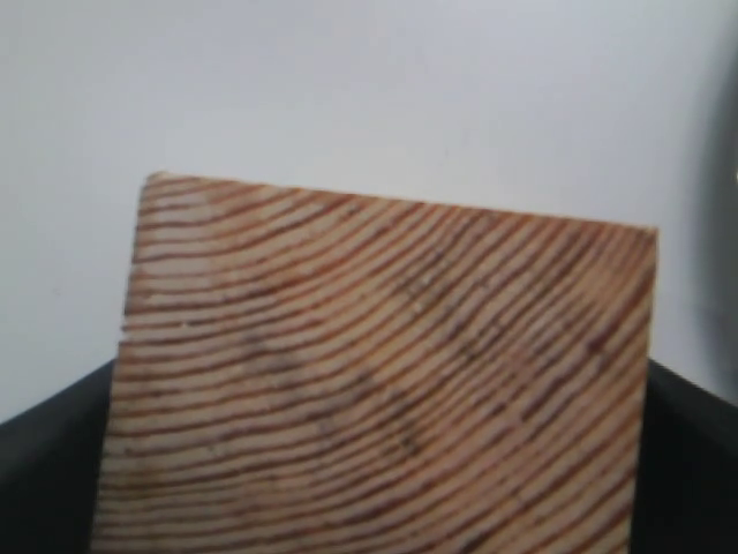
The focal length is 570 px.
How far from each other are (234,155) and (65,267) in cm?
6.8

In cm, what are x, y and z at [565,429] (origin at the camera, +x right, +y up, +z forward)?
(2.3, -2.1, 6.7)

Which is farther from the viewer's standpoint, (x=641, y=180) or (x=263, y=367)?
(x=641, y=180)

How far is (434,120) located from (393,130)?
12 millimetres

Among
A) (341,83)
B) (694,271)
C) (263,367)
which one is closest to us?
(263,367)

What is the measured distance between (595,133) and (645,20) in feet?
0.111

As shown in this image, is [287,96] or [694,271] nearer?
[694,271]

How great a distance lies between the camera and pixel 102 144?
0.188 meters

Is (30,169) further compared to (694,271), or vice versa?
(30,169)

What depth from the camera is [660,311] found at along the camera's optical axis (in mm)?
153

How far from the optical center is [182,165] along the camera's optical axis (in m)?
0.181

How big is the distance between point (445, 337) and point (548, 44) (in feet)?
0.395

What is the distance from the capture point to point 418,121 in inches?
6.64

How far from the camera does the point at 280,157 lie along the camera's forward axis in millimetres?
176

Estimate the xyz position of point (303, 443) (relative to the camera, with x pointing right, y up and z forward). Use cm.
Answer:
(-0.8, -2.3, 6.8)

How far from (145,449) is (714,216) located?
0.147 metres

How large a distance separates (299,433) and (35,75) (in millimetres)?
184

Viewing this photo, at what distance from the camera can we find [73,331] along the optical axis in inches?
7.30

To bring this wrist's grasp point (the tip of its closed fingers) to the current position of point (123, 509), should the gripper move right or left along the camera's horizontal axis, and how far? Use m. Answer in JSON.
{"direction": "left", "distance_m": 0.027}

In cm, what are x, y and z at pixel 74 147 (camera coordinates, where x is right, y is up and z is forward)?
(-9.7, 3.5, 19.0)

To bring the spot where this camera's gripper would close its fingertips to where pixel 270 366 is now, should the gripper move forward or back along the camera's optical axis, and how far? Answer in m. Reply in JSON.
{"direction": "back", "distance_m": 0.051}

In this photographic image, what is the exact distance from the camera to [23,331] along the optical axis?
0.189 metres

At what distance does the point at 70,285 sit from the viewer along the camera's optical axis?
0.612 ft

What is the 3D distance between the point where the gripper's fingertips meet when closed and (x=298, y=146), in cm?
8.8

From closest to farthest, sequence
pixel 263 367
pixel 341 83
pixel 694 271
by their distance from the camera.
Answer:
1. pixel 263 367
2. pixel 694 271
3. pixel 341 83

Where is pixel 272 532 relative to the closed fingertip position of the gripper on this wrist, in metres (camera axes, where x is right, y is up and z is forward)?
(-0.012, 0.000, -0.055)

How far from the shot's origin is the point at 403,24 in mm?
172
